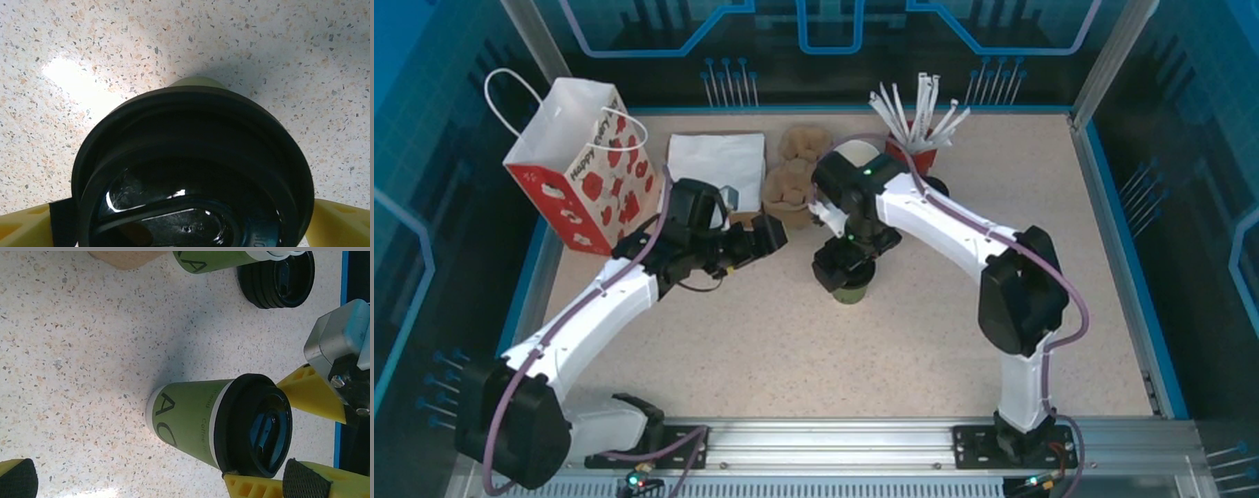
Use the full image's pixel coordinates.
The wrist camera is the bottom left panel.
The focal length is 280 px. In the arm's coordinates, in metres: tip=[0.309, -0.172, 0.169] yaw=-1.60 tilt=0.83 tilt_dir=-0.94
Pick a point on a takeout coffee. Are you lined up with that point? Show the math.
Takeout coffee: at (191, 422)
Going straight down, the gripper lands at: (28, 416)
Offset right in the picture ≈ 0.103 m
Offset up in the picture ≈ -0.006 m
Picture right, in the arm's axes = (cos(yaw), sin(yaw)) = (cos(-1.60), sin(-1.60)) = (-0.029, -1.000)
Picture up, in the arm's axes = (-sin(yaw), cos(yaw)) = (1.000, -0.029)
Move = offset right × picture right + offset up × picture up = 0.103 × (-0.029, -1.000) + (-0.006) × (1.000, -0.029) = (-0.009, -0.103) m
Target = tip + move = (0.309, -0.172) + (-0.009, -0.103) = (0.300, -0.275) m
Length of the move = √((-0.009)² + (-0.103)²) = 0.103 m
Lined up (within 0.02 m)? 0.103 ≥ 0.02, so no
